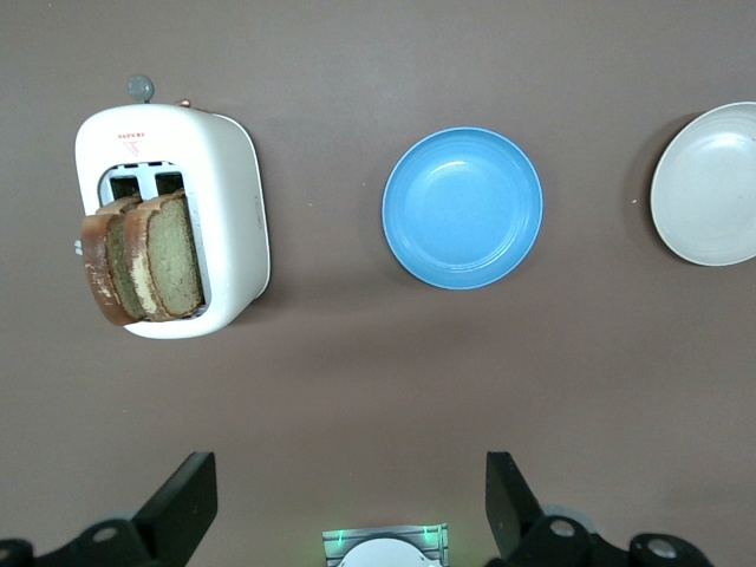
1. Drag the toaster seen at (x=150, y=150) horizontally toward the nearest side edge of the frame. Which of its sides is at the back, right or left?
Right
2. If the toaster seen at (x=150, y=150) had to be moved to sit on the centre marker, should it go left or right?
Right
